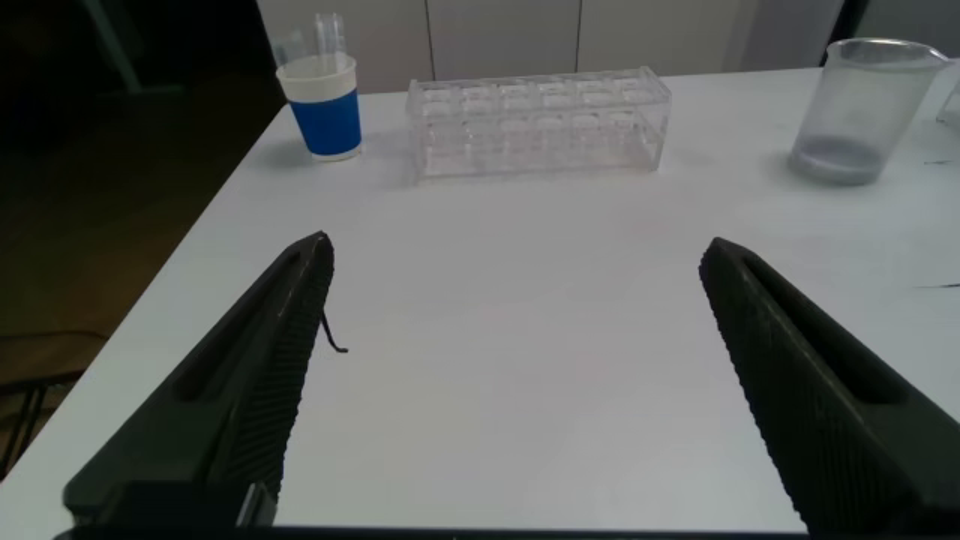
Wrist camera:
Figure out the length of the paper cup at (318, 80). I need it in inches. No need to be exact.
4

